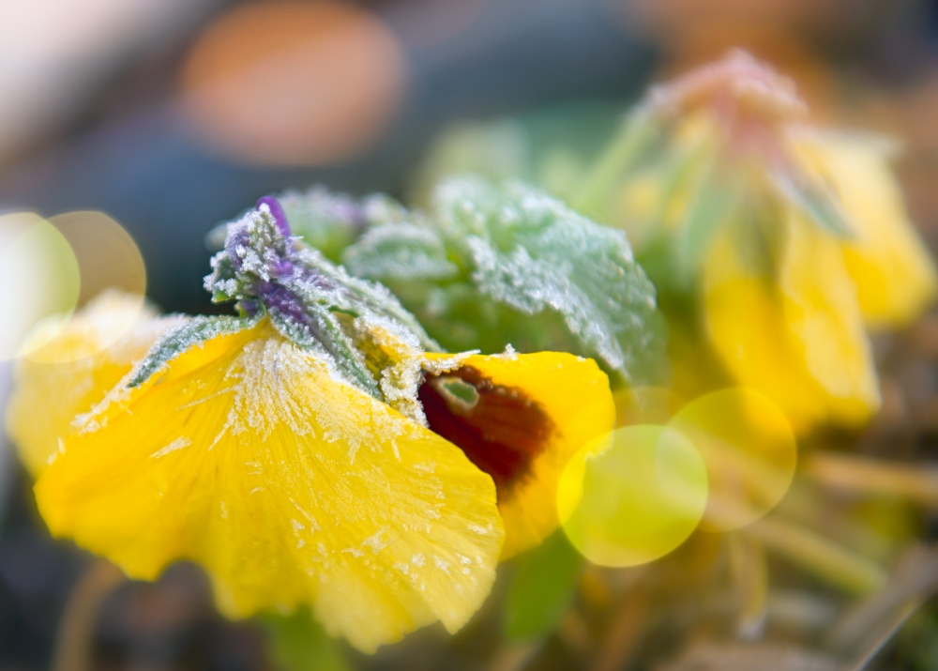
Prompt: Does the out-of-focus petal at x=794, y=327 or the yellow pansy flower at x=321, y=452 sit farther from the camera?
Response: the out-of-focus petal

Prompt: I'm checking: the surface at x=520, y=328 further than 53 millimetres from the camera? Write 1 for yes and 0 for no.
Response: 1

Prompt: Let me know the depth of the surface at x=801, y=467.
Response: 138 millimetres

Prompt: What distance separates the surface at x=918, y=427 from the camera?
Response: 147 millimetres

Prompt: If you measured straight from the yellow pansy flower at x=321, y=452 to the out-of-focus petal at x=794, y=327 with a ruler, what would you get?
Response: 53 millimetres

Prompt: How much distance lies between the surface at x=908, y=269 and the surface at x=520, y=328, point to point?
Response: 54 millimetres

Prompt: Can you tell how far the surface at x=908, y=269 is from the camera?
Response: 128 millimetres

